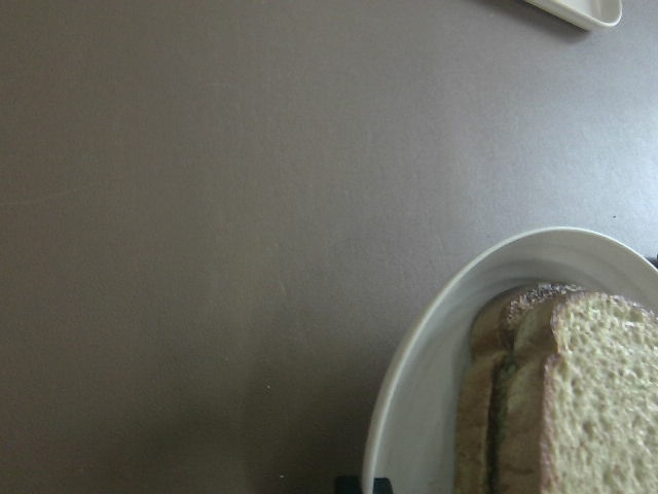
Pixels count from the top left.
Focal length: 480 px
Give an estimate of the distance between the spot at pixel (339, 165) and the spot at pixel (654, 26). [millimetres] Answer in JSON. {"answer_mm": 356}
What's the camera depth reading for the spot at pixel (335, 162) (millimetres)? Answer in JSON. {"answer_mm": 224}
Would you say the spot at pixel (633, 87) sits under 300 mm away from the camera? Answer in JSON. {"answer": false}
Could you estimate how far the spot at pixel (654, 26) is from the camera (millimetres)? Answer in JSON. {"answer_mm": 401}
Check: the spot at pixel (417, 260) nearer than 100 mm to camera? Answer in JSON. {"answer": false}
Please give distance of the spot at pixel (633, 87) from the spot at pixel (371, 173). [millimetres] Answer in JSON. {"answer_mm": 260}
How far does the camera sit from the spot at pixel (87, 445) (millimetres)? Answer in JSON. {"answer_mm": 154}
